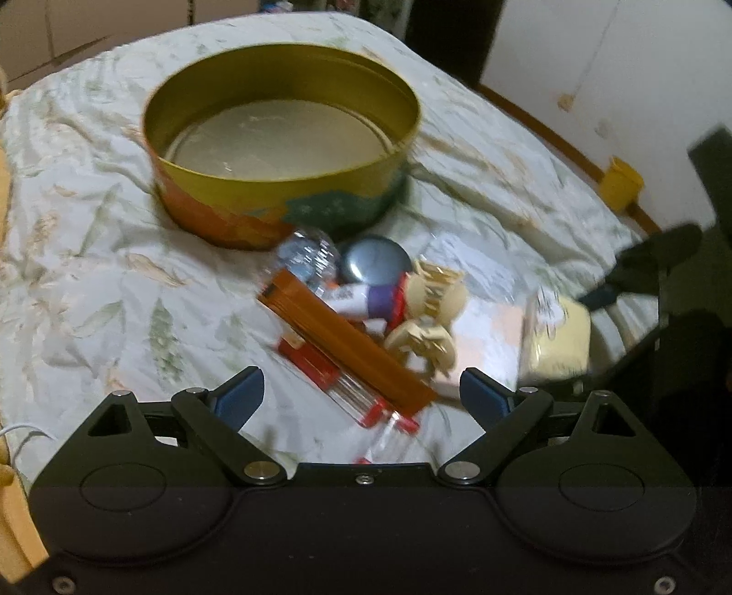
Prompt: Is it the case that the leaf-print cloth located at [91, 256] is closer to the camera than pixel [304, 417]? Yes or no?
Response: No.

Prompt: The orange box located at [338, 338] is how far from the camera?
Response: 8.0 inches.

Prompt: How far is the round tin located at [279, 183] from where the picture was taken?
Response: 8.4 inches.

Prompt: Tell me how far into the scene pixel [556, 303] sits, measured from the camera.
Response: 8.6 inches.

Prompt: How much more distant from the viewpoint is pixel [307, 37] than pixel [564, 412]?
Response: 18.0 inches.

